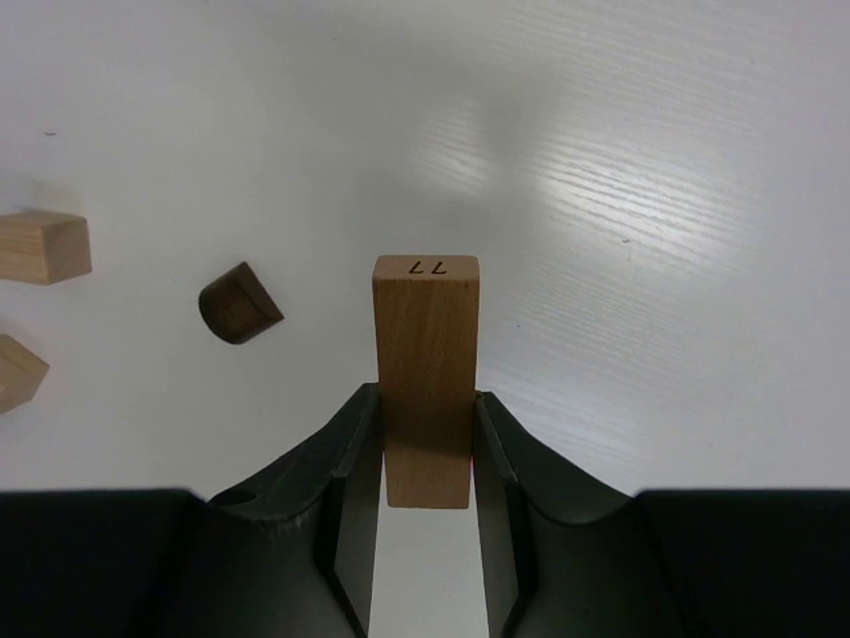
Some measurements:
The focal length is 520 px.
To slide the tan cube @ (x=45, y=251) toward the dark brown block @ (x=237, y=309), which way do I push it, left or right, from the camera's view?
Right
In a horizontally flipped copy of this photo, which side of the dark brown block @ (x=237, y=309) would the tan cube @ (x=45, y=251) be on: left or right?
Right
